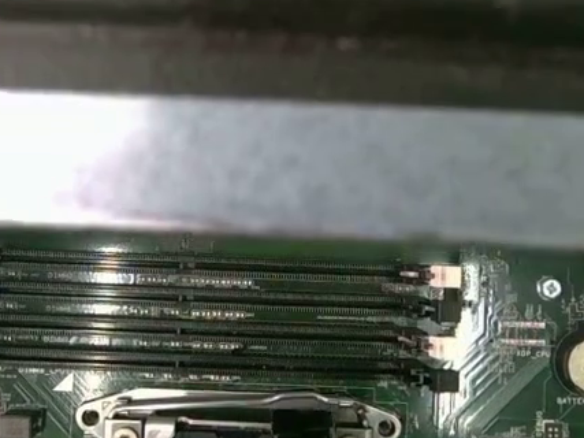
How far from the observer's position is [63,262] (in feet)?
0.553

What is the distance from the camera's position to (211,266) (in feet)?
0.562

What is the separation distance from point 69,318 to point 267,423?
0.070 m

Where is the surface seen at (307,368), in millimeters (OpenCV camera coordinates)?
(5, 47, 171)

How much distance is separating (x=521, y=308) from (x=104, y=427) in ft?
0.456

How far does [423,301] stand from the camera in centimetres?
16.8

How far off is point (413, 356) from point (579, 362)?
0.053 metres

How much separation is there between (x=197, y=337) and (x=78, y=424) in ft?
0.153

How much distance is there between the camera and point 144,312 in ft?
0.556

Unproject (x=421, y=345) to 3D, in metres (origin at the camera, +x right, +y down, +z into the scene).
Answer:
(0.039, 0.038, 0.165)

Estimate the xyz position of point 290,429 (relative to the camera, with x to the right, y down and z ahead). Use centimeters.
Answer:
(0.0, 5.5, 14.0)

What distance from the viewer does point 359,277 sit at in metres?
0.174

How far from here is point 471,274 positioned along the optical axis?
179 mm

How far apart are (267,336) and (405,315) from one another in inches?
1.73

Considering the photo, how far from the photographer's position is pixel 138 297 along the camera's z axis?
169 millimetres

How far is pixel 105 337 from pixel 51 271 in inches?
1.07

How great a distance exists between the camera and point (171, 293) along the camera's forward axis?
170 mm

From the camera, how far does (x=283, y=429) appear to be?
0.141 metres
